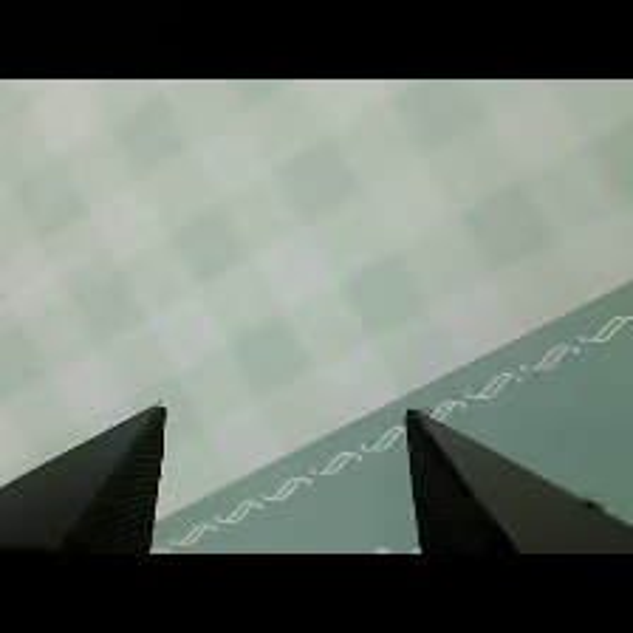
Does the spot at pixel x=487, y=170 lie beyond 20 centimetres of the camera? Answer in JSON.
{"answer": true}
how far away is the spot at pixel x=357, y=267 from the camera in this shot
(Unit: centimetres) Answer in JSON.
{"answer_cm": 40.1}
How long would a straight line from the spot at pixel x=334, y=131 to the spot at pixel x=26, y=422 be? (Unit: centimetres) Answer in JSON.
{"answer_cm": 27.2}
